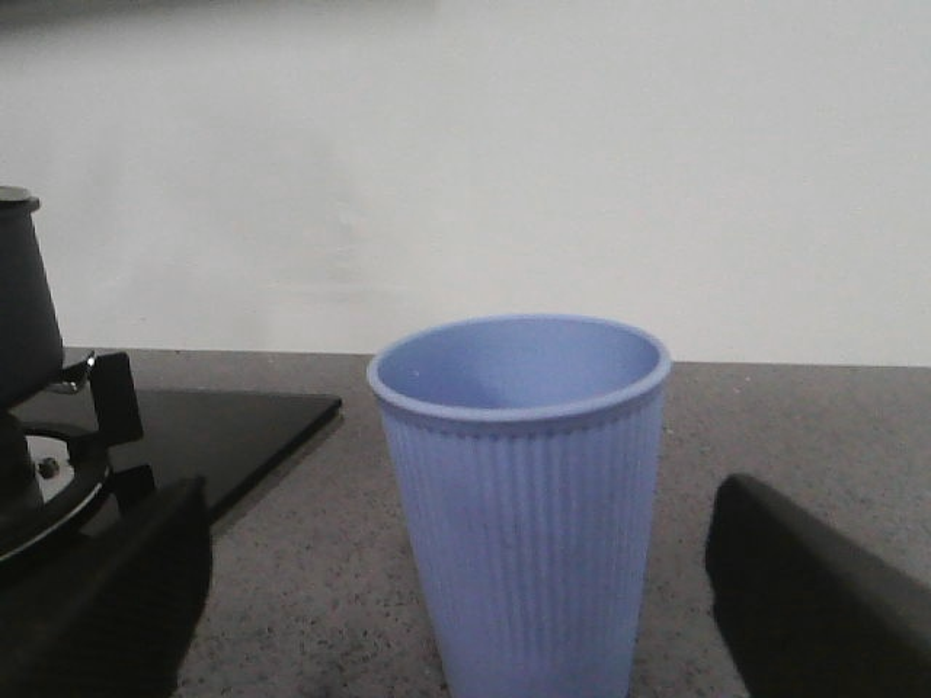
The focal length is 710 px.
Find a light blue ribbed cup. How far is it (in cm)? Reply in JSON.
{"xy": [521, 480], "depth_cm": 16.7}
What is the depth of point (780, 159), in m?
0.444
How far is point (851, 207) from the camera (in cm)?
43.9
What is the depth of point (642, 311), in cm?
49.3
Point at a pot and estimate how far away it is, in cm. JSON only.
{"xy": [22, 298], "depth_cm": 32.4}
